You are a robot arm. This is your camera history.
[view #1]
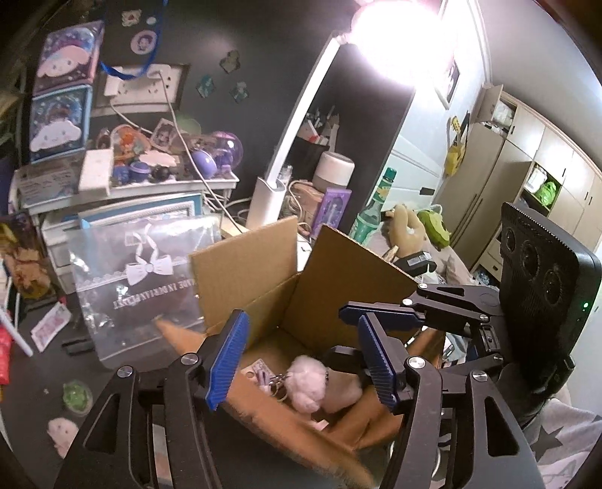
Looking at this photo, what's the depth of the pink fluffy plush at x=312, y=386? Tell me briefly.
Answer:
8.6 in from the camera.
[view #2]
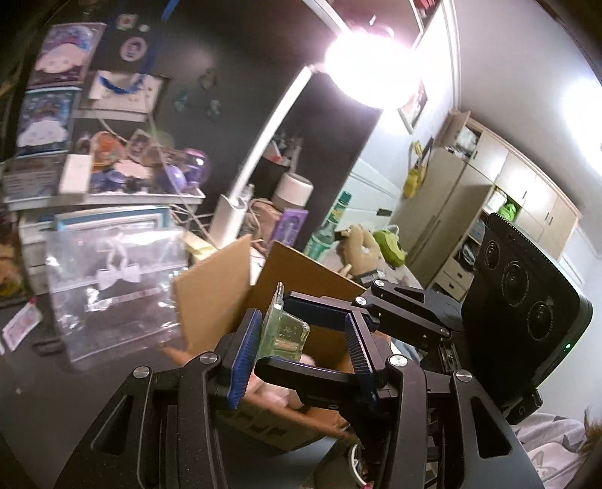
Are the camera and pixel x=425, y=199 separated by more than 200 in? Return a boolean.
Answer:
False
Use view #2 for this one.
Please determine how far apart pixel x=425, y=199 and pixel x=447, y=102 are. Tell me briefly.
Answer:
approx 46.6 in
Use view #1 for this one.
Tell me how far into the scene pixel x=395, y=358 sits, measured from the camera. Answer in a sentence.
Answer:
It's roughly 3.1 in from the lens.
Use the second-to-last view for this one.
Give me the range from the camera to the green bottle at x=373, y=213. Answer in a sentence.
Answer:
The camera is 17.4 in from the green bottle at x=373, y=213.
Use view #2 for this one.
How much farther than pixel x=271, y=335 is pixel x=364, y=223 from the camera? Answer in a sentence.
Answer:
Depth difference is 49.2 in.
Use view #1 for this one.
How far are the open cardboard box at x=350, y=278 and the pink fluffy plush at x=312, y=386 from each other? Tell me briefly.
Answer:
Close to 4.9 in.
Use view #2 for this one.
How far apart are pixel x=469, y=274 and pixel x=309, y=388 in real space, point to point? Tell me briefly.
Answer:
Somewhere around 115.7 in.
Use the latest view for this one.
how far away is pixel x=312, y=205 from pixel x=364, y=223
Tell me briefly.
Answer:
Looks like 31.2 in.
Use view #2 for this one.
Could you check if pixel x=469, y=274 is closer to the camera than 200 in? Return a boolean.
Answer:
True
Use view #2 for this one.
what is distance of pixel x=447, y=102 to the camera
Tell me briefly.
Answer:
Looks like 65.5 in.
